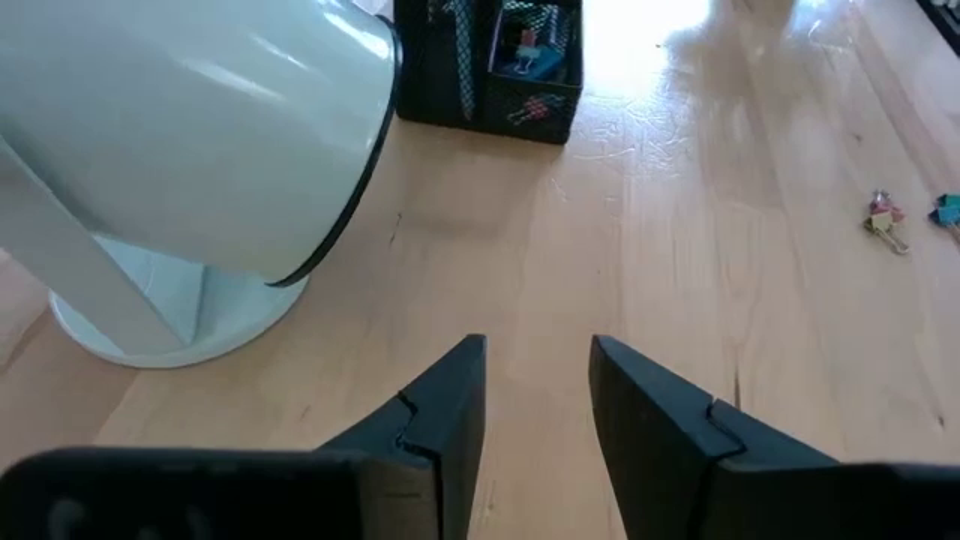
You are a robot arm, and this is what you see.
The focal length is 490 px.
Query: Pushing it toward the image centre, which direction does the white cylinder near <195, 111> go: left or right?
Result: Right
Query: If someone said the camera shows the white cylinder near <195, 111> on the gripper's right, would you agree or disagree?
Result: Disagree
